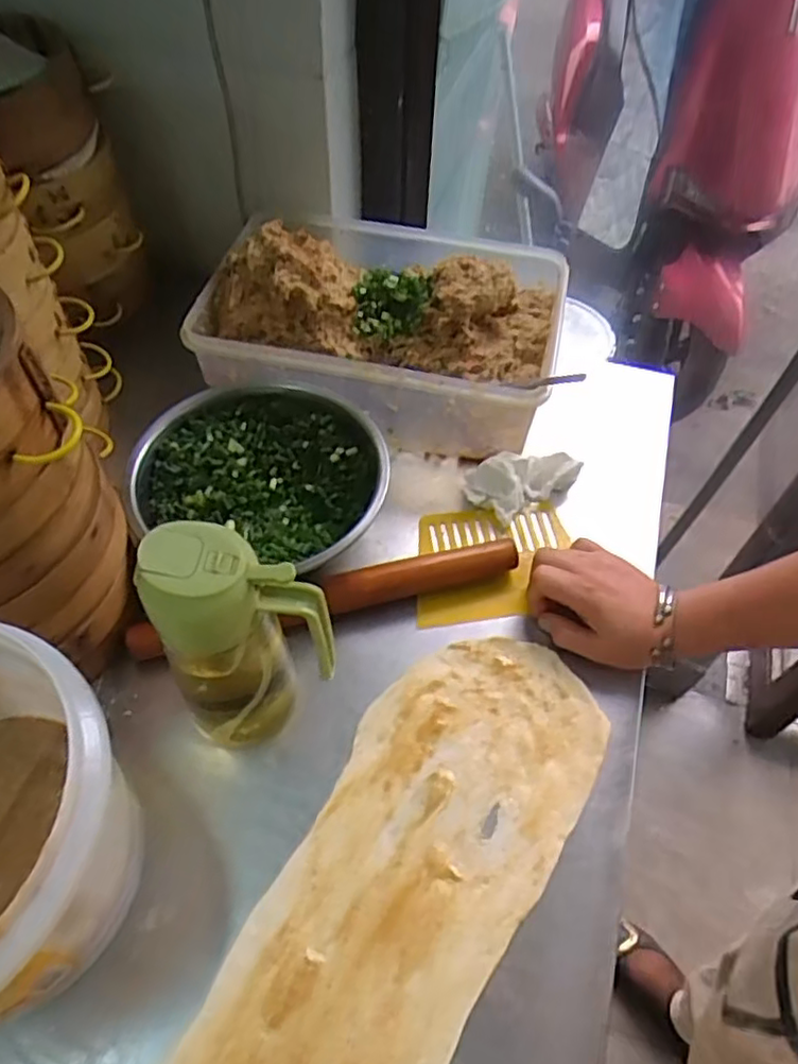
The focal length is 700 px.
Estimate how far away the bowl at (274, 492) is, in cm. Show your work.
Edges: (127, 480), (389, 480)
Actual size ≈ 21.3 cm
Size in pixels = 389 − 127 = 262 px
Distance = focal length × actual size / size in pixels = 700 × 21.3 / 262 = 56.9 cm
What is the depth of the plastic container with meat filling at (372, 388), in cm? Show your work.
Edges: (191, 306), (555, 364)
Actual size ≈ 34.3 cm
Size in pixels = √((555 − 191)² + (364 − 306)²) = 369 px
Distance = focal length × actual size / size in pixels = 700 × 34.3 / 369 = 65.1 cm
